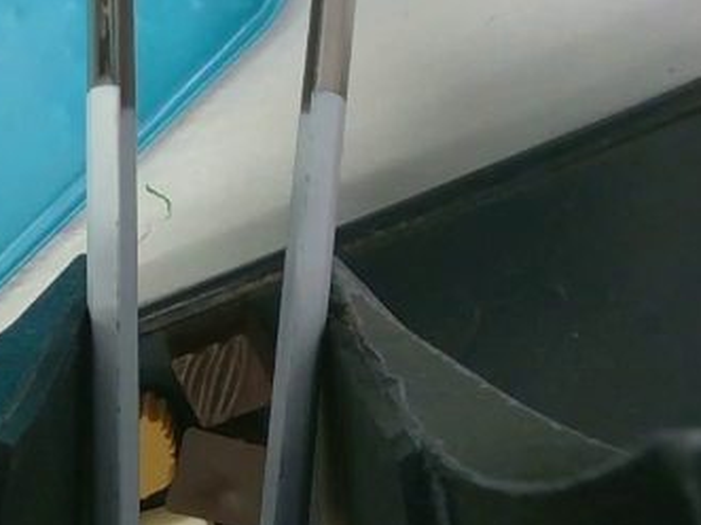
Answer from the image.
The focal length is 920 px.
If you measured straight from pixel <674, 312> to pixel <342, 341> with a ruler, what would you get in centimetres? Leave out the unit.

19.2

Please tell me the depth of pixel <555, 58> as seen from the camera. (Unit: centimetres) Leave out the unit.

24.5

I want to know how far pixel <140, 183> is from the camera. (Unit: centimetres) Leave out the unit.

24.0

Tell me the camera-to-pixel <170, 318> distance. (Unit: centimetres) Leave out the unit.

23.2

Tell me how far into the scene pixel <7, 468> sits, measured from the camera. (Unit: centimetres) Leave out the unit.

7.3

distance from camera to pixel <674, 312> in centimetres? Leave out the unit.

27.7

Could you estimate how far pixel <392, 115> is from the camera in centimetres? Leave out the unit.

24.4

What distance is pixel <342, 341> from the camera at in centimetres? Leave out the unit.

10.9

